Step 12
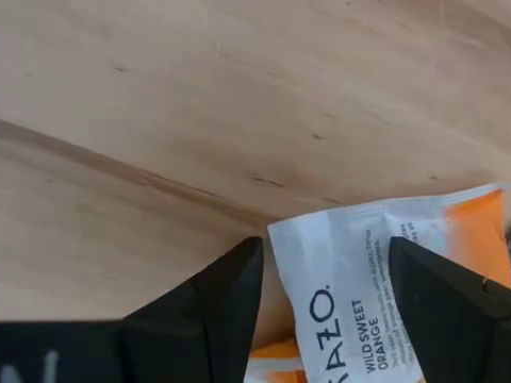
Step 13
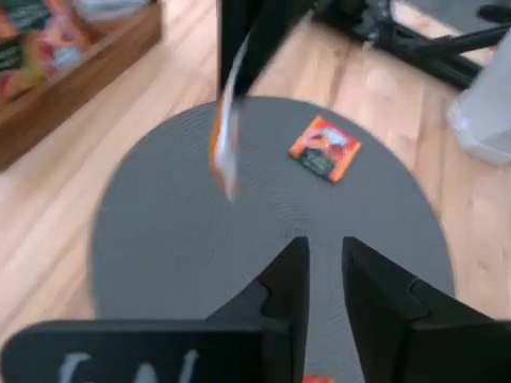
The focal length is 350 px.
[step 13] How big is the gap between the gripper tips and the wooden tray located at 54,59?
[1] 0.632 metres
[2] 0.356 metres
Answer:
[2]
